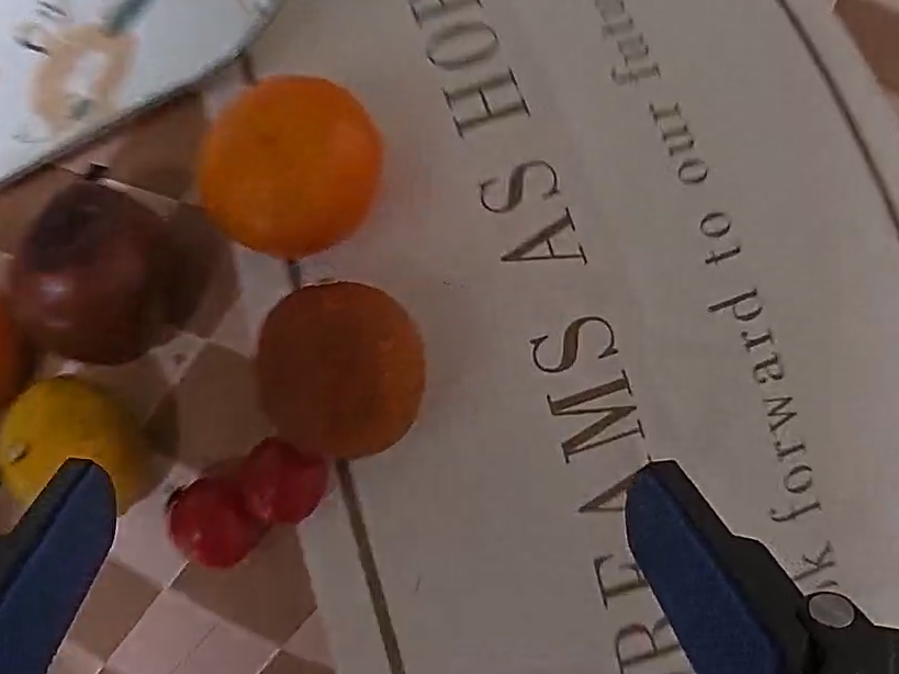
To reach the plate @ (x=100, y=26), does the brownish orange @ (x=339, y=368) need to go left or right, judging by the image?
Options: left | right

left

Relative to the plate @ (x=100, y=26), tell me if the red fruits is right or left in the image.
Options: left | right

right

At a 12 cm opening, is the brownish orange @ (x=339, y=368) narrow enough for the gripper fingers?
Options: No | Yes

Yes

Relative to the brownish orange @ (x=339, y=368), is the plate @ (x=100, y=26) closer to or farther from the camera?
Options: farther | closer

farther

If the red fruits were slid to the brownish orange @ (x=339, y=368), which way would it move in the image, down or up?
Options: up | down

up

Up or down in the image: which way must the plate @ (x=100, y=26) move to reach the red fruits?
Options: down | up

down

